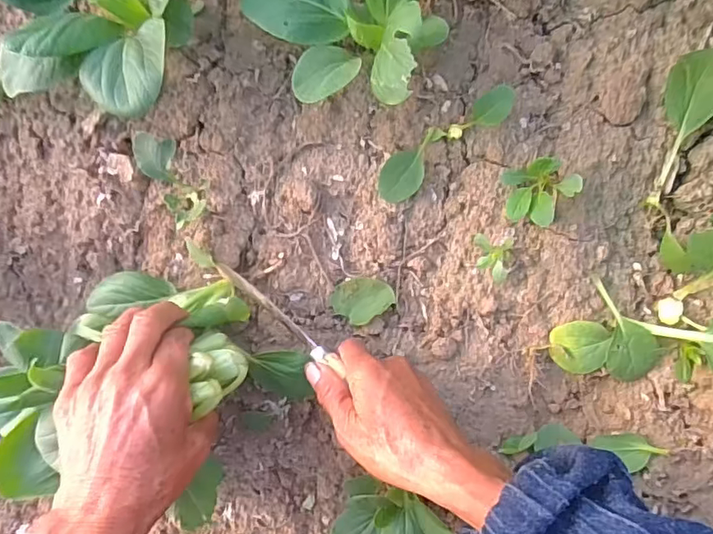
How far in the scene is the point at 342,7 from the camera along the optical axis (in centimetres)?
38.4

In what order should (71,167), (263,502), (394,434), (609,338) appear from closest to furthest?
(394,434) < (609,338) < (263,502) < (71,167)

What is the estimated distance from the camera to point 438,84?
1.331 feet

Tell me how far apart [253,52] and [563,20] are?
235 mm

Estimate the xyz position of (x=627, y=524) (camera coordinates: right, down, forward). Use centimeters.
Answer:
(12.7, 12.1, 22.7)

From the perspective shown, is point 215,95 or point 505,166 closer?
point 505,166

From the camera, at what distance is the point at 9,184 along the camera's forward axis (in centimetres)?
50.1

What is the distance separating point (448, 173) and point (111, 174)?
0.272m

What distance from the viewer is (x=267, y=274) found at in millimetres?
428

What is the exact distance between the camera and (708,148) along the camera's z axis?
1.247 ft

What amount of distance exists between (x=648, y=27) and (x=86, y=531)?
0.479m

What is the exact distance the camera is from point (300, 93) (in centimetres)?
36.4

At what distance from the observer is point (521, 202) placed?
0.370 metres

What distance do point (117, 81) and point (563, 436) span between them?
1.298ft

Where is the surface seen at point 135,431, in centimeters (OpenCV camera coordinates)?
(-12.4, 9.4, 30.1)

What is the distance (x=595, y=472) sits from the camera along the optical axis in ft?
0.823

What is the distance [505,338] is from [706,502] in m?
0.181

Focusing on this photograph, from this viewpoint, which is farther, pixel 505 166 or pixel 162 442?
pixel 505 166

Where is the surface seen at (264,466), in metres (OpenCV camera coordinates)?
(-0.073, 0.161, 0.417)

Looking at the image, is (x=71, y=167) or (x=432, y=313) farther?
(x=71, y=167)

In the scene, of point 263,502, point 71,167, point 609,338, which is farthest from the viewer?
point 71,167

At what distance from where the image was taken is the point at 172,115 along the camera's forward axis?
45.2cm
